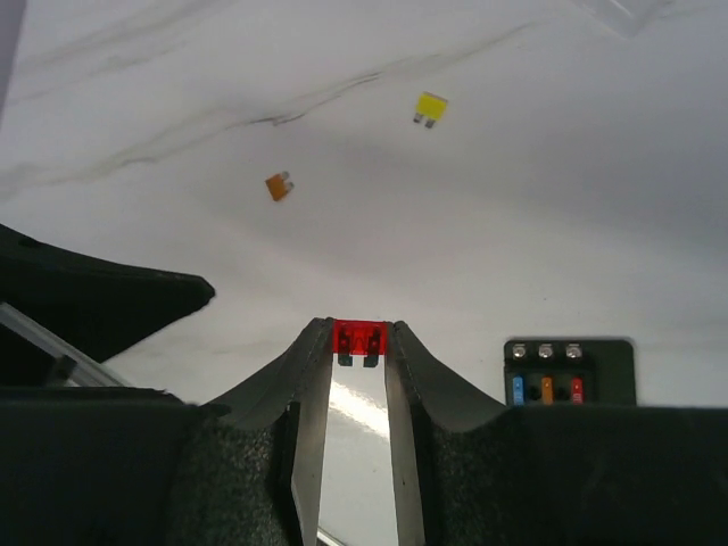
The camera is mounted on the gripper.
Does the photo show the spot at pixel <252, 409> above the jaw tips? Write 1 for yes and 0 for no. 0.
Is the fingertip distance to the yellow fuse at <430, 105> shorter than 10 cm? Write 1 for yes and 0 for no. 0
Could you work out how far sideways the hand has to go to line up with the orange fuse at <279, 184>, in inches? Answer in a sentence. The sideways correction needed to align the end effector with the orange fuse at <279, 184> is 2.5 in to the left.
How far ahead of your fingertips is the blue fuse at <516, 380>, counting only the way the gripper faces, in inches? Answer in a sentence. The axial distance from the jaws to the blue fuse at <516, 380> is 1.4 in.
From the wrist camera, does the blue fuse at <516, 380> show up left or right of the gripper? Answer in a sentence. Relative to the end effector, the blue fuse at <516, 380> falls on the right.
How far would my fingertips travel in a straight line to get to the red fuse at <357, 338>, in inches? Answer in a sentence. The gap from the gripper tips to the red fuse at <357, 338> is around 0.3 in.
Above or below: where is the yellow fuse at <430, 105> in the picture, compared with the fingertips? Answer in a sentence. In the picture, the yellow fuse at <430, 105> is above the fingertips.
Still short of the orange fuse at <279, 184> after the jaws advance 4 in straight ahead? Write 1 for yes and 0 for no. 1
